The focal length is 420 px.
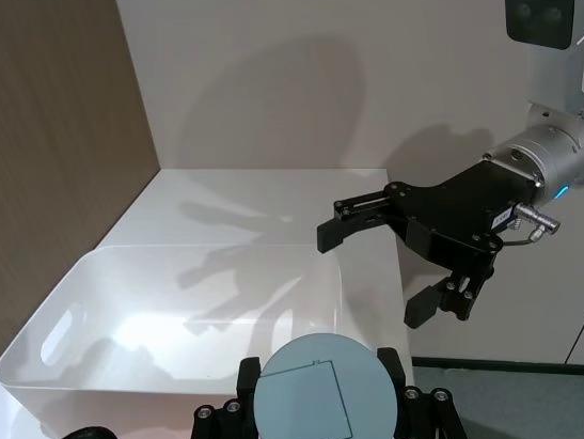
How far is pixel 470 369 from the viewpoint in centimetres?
113.2

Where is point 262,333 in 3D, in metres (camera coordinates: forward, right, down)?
(0.511, -0.036, 0.139)

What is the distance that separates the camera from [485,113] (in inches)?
30.48

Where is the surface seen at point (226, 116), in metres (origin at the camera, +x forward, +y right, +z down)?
(0.843, -0.129, -0.203)

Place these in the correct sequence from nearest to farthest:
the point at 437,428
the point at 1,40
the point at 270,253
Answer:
the point at 437,428 → the point at 270,253 → the point at 1,40

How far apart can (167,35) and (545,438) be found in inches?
47.40

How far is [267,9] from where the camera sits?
2.390 ft

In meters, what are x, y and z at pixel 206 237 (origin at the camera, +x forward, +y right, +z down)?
(0.703, -0.142, 0.030)

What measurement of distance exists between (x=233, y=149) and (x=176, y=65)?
0.190 meters

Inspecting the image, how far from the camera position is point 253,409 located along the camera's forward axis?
0.528ft

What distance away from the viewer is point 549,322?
3.320 ft

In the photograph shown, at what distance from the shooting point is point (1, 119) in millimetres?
517

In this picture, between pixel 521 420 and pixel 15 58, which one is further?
pixel 521 420

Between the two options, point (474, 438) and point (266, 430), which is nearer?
point (266, 430)

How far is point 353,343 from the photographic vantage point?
16.5 centimetres

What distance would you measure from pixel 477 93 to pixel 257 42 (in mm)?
409

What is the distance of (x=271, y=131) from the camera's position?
84.9 cm

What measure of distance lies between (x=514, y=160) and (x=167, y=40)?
680 mm

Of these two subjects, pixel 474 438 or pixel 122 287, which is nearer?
pixel 122 287

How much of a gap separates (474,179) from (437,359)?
96.7 centimetres

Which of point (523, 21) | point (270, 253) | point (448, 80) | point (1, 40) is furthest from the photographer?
point (448, 80)

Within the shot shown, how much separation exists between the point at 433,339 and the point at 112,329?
2.770 feet

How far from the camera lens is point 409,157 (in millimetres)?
839
